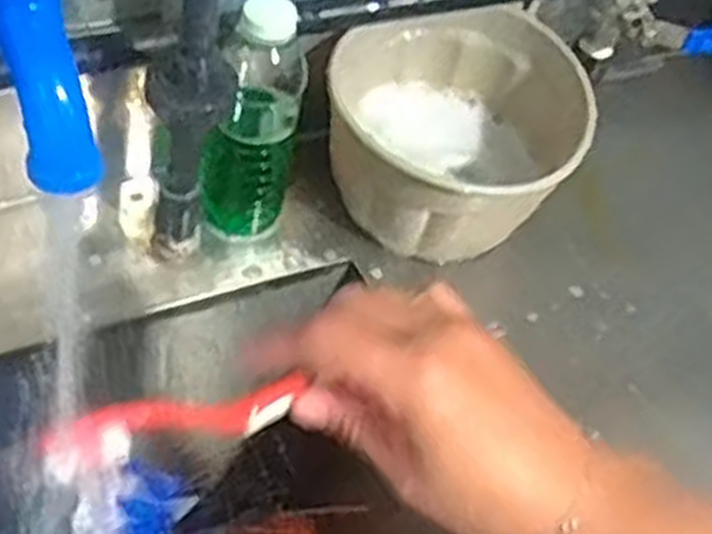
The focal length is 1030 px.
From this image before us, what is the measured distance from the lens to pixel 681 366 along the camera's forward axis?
2.282ft

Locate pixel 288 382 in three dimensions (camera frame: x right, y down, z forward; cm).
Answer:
(-2.8, 4.7, 42.0)

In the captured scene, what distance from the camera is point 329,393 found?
16.11 inches

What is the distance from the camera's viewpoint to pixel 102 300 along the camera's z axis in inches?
25.59

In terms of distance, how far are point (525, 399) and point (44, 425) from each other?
0.349 meters

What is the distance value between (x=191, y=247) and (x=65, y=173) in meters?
0.421

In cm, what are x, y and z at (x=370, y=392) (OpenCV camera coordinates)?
(0.5, 4.6, 38.9)

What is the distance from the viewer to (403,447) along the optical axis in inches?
15.33

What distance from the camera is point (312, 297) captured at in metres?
0.703

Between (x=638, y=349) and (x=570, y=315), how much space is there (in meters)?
0.047

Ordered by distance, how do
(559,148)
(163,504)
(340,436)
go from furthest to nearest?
1. (559,148)
2. (340,436)
3. (163,504)

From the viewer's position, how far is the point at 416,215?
65.8 cm

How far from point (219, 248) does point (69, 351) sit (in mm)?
128

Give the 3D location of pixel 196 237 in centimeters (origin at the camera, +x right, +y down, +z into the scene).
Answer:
(-10.7, -2.0, 69.1)

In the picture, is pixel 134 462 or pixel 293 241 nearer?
pixel 134 462

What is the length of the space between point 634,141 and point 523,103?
0.151 metres

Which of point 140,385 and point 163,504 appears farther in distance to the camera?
point 140,385

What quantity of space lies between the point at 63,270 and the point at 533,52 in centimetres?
35.0

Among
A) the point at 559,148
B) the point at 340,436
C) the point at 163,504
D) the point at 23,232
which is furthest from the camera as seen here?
the point at 559,148

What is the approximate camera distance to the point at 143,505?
0.365 metres

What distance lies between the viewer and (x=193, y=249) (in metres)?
0.689

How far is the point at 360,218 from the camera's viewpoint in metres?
0.703

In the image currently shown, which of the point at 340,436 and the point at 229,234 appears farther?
the point at 229,234
